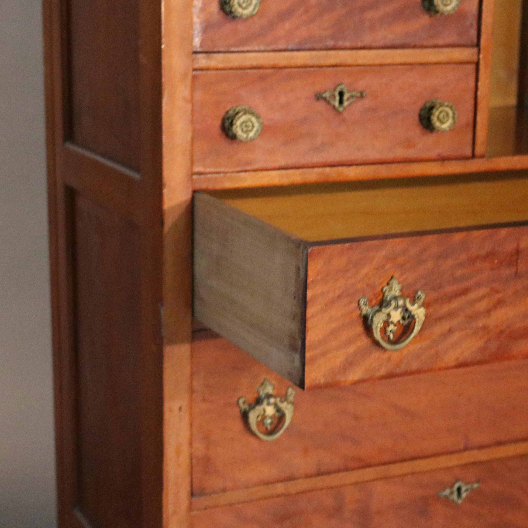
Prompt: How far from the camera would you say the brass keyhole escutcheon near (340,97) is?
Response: 1.85m

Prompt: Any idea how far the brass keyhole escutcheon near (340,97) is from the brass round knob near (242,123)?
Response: 0.14m

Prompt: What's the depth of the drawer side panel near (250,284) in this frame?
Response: 1.65m

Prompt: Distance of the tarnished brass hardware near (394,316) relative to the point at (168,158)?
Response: 0.36m

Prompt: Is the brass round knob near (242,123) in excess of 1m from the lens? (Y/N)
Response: Y

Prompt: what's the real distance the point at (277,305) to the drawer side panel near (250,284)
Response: 0.06m

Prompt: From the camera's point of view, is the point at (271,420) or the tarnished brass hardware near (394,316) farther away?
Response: the point at (271,420)

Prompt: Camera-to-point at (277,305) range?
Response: 1.60m

